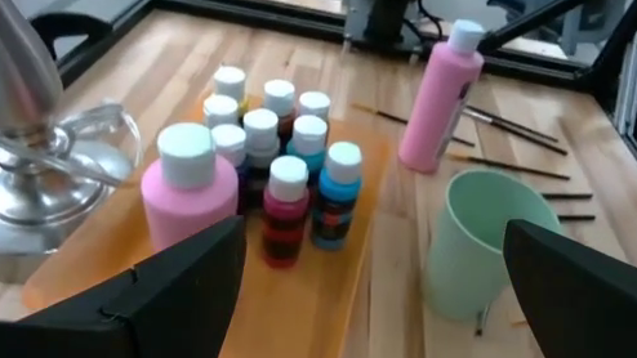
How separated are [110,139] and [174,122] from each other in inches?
3.33

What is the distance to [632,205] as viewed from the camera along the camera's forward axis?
474mm

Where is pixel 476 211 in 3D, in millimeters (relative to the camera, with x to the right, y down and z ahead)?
(127, 26, 330)

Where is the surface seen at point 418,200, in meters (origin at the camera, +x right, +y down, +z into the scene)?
(0.105, 0.022, 0.435)

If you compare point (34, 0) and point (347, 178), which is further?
point (34, 0)

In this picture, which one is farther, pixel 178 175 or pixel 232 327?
pixel 232 327

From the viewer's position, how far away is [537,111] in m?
0.605

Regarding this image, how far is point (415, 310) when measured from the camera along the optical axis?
34.1 cm

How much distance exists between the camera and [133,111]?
0.479m

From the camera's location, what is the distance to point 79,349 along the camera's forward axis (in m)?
0.051

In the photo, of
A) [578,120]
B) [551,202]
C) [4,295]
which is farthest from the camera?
[578,120]

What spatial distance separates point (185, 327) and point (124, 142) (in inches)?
14.41

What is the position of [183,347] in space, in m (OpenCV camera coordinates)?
(-0.024, 0.030, 0.076)

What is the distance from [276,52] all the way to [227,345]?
1.456 feet

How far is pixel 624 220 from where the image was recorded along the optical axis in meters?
0.453

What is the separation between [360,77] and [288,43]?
133 millimetres

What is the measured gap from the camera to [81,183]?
333 mm

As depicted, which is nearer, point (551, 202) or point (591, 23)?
point (551, 202)

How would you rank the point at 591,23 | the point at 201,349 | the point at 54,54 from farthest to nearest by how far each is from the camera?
the point at 591,23 → the point at 54,54 → the point at 201,349

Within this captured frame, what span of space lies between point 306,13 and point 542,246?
2.232 feet

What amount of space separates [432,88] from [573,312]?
35.0 centimetres

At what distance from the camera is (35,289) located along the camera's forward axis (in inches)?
11.61

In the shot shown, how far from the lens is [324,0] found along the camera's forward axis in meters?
0.790
